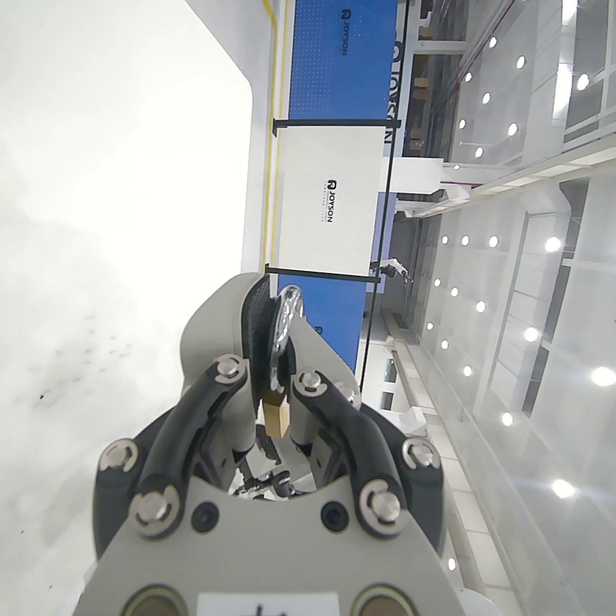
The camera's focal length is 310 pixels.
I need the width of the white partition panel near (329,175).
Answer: 882 millimeters
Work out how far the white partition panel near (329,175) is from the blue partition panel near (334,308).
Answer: 1255 millimeters
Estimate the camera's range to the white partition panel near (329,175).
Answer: 2778 millimeters
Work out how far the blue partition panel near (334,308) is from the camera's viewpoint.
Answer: 3106 millimeters
